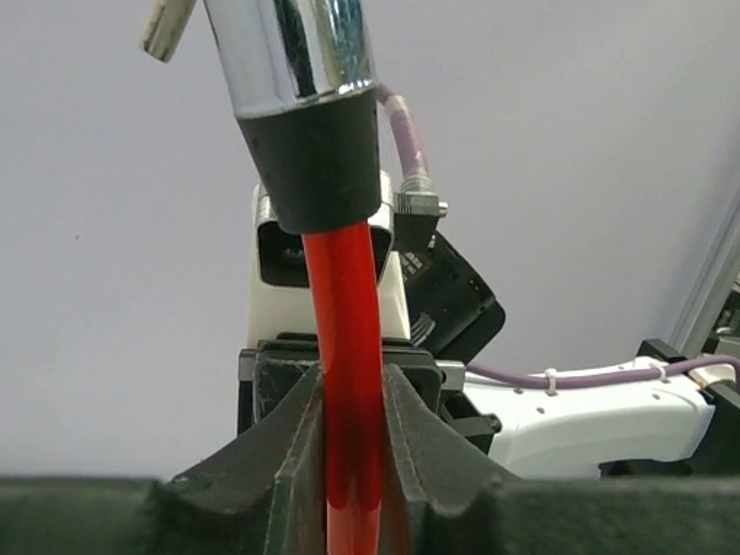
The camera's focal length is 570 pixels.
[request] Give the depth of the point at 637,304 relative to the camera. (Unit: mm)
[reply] Around 756 mm.
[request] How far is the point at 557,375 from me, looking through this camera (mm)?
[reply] Around 368 mm.
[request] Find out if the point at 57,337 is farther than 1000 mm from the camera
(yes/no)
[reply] No.
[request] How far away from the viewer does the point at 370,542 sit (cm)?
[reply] Around 13.0 cm.
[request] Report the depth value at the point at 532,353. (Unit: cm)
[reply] Around 77.0 cm.
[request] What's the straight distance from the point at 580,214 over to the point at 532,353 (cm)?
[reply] Around 20.1 cm.
